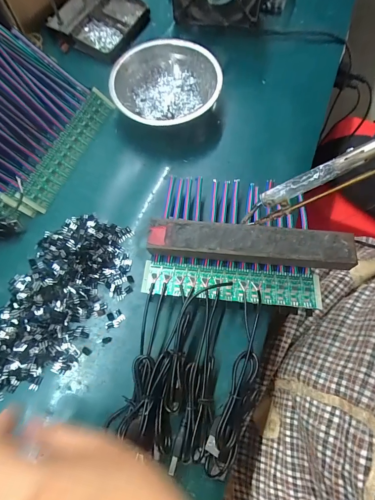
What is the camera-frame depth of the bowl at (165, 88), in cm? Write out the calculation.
Opposite edges: (108, 82), (223, 82)
Actual size parallel to the image plane ≈ 13.5 cm
Size in pixels = 223 - 108 = 115 px
Focal length ≈ 300 px
Depth = focal length · actual size / size in pixels = 300 · 13.5 / 115 = 35.2 cm
